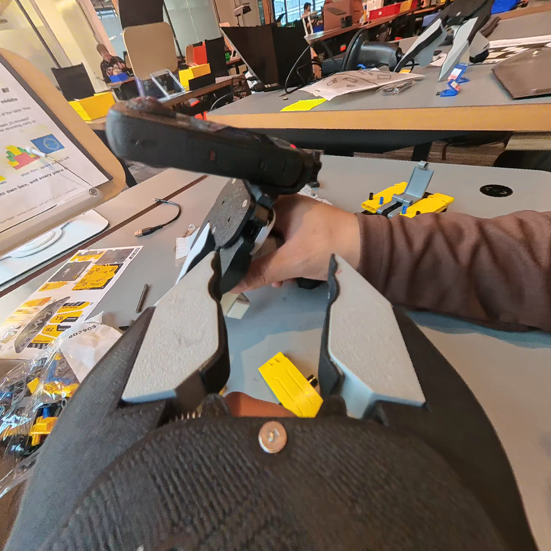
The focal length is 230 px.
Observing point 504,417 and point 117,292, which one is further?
point 117,292

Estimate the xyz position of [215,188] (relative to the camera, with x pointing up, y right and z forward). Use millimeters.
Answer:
(183, -127, 486)

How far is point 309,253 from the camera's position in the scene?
177 mm

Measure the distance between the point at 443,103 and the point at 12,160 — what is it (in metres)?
0.64

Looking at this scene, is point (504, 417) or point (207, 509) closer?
point (207, 509)

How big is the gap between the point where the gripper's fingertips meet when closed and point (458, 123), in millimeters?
403

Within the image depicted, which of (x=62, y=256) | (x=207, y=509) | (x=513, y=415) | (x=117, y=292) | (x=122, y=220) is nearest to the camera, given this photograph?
(x=207, y=509)

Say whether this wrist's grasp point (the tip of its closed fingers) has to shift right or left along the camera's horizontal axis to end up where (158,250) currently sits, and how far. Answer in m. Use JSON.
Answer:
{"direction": "left", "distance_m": 0.180}

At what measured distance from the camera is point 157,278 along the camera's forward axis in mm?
311

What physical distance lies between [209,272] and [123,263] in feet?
1.02

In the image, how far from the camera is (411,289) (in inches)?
7.39

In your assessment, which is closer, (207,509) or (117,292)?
(207,509)

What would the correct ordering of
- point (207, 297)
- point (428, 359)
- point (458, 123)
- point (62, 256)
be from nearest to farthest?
point (428, 359)
point (207, 297)
point (458, 123)
point (62, 256)

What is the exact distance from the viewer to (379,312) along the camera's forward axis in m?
0.09

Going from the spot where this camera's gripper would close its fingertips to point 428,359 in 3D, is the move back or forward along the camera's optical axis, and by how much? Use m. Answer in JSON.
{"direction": "back", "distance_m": 0.082}

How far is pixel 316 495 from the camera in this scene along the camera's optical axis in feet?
0.14

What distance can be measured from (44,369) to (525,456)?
0.36 meters

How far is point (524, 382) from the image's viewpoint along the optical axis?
0.16 metres

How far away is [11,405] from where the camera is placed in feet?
0.63

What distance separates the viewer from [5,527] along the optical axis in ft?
0.50

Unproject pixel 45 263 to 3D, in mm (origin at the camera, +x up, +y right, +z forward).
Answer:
(21, -386, 388)

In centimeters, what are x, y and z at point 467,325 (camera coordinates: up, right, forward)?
(-4.3, 16.4, 19.8)

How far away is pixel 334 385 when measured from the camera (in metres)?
0.07

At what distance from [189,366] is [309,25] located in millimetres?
4356

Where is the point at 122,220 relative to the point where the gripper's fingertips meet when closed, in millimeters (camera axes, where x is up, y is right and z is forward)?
(93, -298, 300)

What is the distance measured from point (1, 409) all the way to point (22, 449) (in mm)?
45

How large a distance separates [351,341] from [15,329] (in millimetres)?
409
